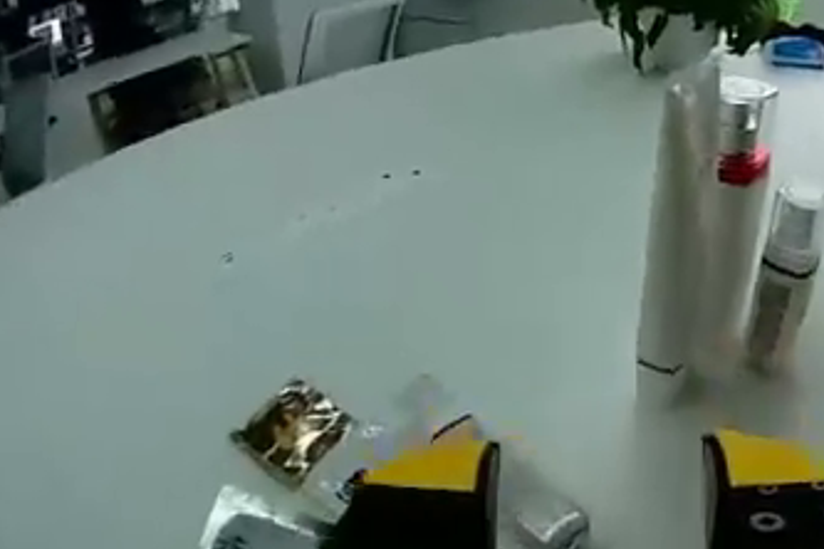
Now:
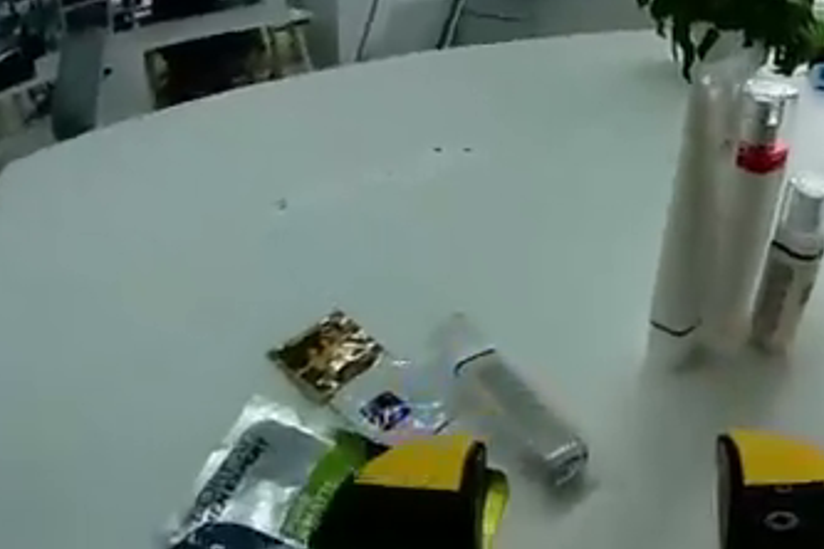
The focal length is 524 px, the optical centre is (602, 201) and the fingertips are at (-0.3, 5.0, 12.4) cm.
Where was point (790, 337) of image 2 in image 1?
[788, 357]
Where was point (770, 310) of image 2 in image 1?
[766, 332]
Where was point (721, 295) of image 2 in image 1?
[710, 316]
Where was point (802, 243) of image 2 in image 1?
[797, 261]
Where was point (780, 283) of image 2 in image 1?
[776, 305]
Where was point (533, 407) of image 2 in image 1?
[522, 472]
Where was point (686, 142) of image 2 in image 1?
[663, 157]
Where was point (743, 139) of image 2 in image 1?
[722, 149]
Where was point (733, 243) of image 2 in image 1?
[720, 260]
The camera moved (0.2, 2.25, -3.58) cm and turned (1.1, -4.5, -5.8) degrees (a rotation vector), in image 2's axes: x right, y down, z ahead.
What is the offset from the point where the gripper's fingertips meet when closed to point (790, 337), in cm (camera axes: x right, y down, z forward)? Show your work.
Match in image 1: (788, 357)
Lens distortion: significant, but it mostly cancels in the depth
With the camera's turn undone = (788, 357) rotated by (-1.1, 4.5, 5.8) degrees = (819, 394)
Disparity in y = 394 − 337 = 57 px
Pixels from centre = 394 − 201 = 193 px
Depth = (focal length × move down − pixels from centre × move ahead) / disparity = (524 × 2.25 − 193 × (-3.58)) / 57 = (1179 − (-690.94)) / 57 = 1869.94 / 57 = 32.8 cm
Right of the camera ≈ 12.7 cm
Down from the camera ≈ 9.1 cm
From the fingertips = (right, down, depth) − fingertips = (12.7, 9.1, 32.8) − (-0.3, 5.0, 12.4) = (13.0, 4.1, 20.4) cm
Would closing now pinch that exact spot? no
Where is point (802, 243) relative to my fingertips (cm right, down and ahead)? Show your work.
Match in image 1: (797, 261)
Lens distortion: small
With the camera's turn undone = (797, 261) rotated by (-1.1, 4.5, 5.8) degrees = (838, 296)
Disparity in y = 296 − 243 = 53 px
Pixels from centre = 296 − 201 = 95 px
Depth = (focal length × move down − pixels from centre × move ahead) / disparity = (524 × 2.25 − 95 × (-3.58)) / 53 = (1179 − (-340.1)) / 53 = 1519.1 / 53 = 28.7 cm
Right of the camera ≈ 11.6 cm
Down from the camera ≈ 2.4 cm
From the fingertips = (right, down, depth) − fingertips = (11.6, 2.4, 28.7) − (-0.3, 5.0, 12.4) = (11.9, -2.6, 16.3) cm
Would closing now pinch that exact spot? no
